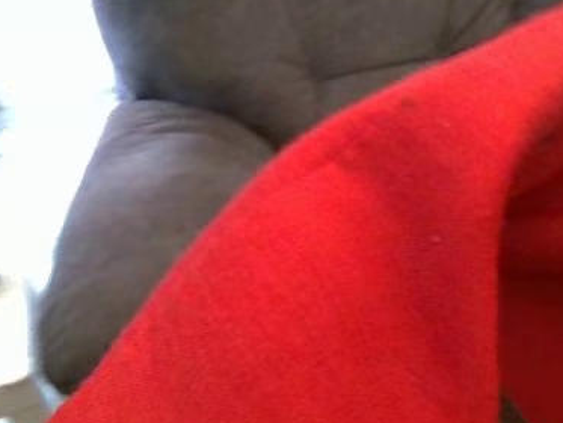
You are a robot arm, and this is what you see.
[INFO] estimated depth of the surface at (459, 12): 102.4 cm
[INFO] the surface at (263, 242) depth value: 6.7 cm
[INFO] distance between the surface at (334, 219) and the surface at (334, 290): 0.9 cm
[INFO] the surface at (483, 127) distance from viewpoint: 6.8 cm
